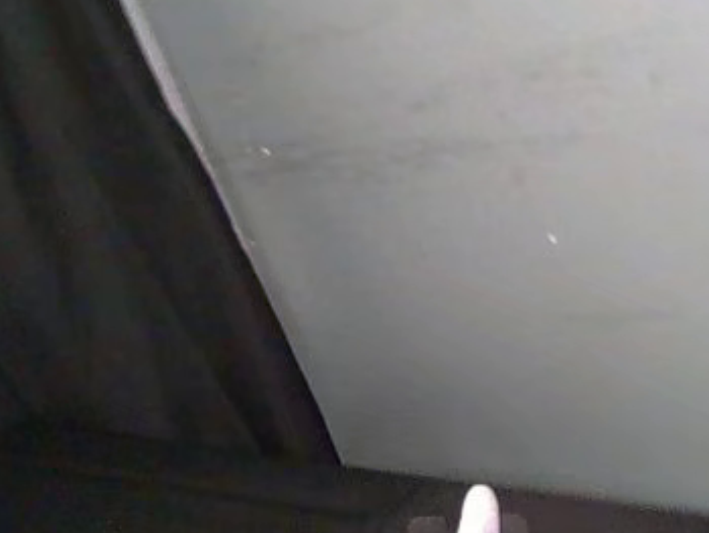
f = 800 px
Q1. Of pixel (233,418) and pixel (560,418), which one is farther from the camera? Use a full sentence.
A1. Of pixel (560,418) and pixel (233,418), the camera is farther from pixel (233,418).

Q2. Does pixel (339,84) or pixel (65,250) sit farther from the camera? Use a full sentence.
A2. Of pixel (339,84) and pixel (65,250), the more remote from the camera is pixel (65,250).

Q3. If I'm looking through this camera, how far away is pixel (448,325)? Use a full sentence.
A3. The range from the camera to pixel (448,325) is 36 in.

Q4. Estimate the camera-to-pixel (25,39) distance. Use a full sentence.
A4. Pixel (25,39) is at a depth of 35 in.

